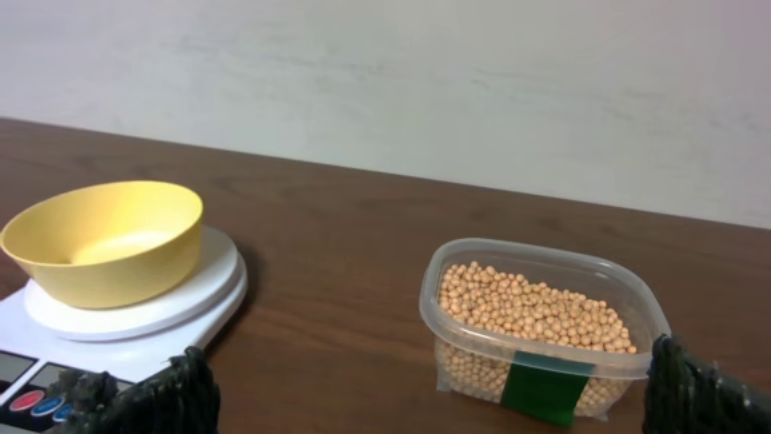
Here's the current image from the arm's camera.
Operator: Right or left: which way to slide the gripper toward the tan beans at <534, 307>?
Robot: right
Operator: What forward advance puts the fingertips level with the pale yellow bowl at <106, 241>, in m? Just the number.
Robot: 0.233
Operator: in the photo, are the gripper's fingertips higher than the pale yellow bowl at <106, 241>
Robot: no
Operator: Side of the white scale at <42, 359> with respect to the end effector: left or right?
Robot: left
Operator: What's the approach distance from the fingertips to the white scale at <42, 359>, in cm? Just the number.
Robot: 14.3
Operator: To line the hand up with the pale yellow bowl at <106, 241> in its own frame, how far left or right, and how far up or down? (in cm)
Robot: 25.2 to the left; 7.1 down
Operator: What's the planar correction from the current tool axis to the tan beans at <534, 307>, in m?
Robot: 0.077 to the right; 0.100 down
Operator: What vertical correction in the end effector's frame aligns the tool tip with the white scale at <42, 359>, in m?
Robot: 0.113 down
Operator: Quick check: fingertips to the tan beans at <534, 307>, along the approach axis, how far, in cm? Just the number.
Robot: 18.5
